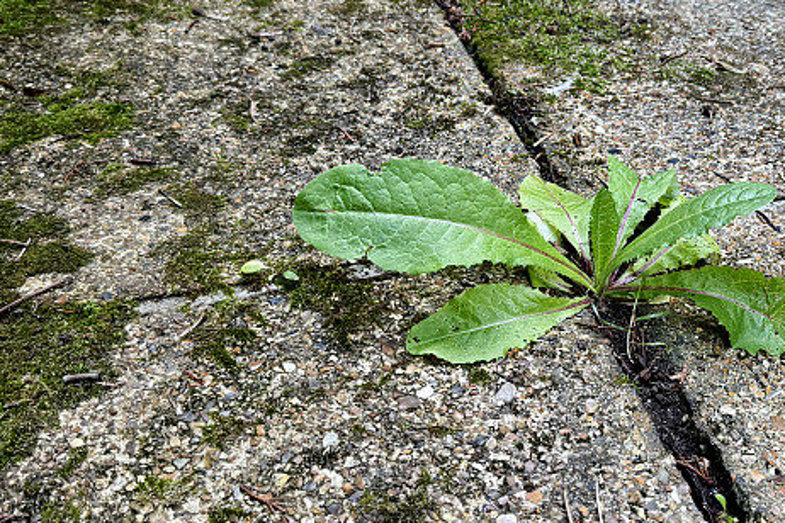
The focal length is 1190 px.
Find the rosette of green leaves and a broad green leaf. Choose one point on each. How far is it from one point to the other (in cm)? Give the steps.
Rosette of green leaves: pixel (554, 250), depth ≈ 52.2 cm
Broad green leaf: pixel (420, 221), depth ≈ 50.3 cm
Gap in the image plane ≈ 5.9 cm
Depth gap = 52.2 - 50.3 = 1.9 cm
Total distance = sqrt(gap in the image plane^2 + depth gap^2) = sqrt(5.9^2 + 1.9^2) = 6.2 cm
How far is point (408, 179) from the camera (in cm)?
50.2
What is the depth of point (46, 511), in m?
0.424
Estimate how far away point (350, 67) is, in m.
0.666
